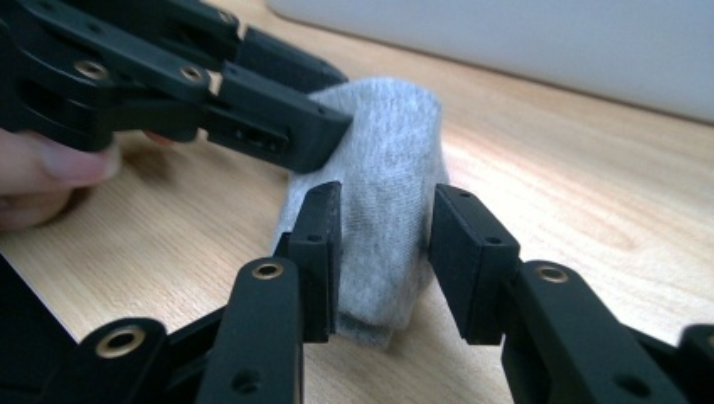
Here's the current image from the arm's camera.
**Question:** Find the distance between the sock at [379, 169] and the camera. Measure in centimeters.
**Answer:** About 9.1 cm.

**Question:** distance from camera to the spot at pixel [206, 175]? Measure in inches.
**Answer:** About 6.3 in.

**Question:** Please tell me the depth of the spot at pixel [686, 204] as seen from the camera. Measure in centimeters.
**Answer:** About 12.9 cm.

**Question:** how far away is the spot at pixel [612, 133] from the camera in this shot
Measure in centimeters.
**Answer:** About 14.9 cm.

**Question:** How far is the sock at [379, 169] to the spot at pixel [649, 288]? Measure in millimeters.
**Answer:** About 97 mm.

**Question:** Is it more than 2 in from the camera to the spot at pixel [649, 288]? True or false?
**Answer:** True.

